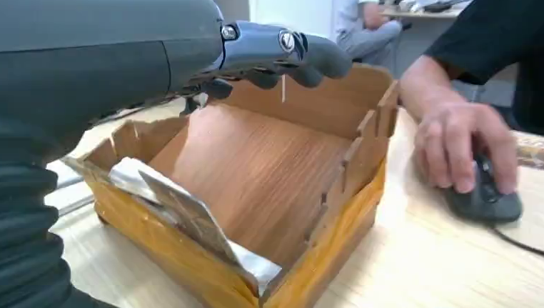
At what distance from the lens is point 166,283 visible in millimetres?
225

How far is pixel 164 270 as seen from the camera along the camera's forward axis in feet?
0.751

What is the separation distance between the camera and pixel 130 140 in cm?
27.5

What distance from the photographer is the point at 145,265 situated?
0.239m

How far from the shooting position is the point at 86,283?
222 millimetres

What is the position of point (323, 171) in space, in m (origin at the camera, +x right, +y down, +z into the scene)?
(0.042, 0.015, 0.249)

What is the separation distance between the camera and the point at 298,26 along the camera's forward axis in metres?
0.458

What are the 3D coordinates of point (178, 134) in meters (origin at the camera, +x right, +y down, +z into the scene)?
(-0.094, -0.019, 0.307)

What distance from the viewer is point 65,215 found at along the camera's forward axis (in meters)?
0.290

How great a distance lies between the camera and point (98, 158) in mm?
256

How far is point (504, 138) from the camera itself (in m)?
0.271
